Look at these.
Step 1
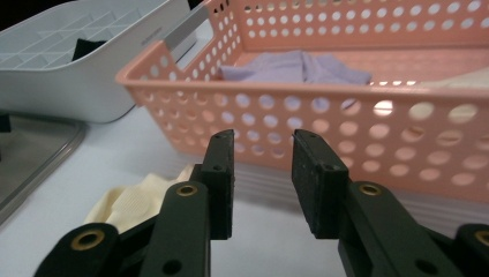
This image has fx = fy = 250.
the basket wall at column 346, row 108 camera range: 5.1 inches
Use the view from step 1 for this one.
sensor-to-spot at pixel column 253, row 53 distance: 13.1 inches
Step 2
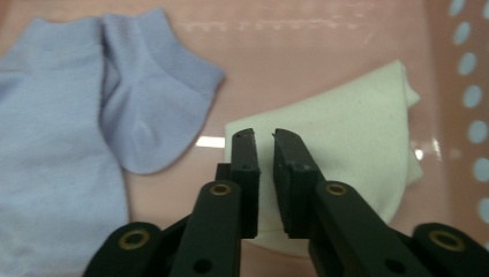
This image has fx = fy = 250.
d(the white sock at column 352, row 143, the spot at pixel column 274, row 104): 1.9 inches
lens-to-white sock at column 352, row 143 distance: 3.8 inches
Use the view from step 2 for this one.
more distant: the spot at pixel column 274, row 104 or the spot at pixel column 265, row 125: The spot at pixel column 274, row 104
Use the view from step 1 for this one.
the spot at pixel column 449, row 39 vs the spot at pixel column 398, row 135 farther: The spot at pixel column 449, row 39
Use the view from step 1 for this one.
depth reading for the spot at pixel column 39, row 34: 17.9 inches
